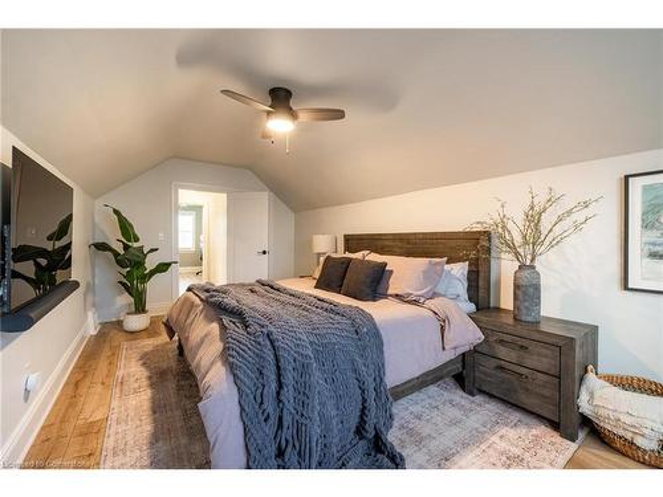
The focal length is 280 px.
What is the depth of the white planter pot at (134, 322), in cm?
350.4
